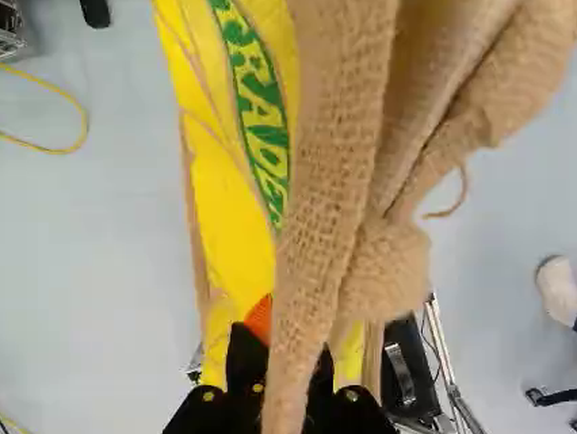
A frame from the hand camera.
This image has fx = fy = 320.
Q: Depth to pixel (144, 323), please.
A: Approx. 123.5 centimeters
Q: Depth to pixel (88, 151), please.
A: Approx. 109.8 centimeters
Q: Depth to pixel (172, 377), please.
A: Approx. 128.5 centimeters
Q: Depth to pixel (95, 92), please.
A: Approx. 106.2 centimeters
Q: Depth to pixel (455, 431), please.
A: Approx. 72.1 centimeters
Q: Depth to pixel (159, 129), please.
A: Approx. 109.1 centimeters
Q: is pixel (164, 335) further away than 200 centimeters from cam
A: No
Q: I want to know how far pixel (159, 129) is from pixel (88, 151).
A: Approx. 25.5 centimeters
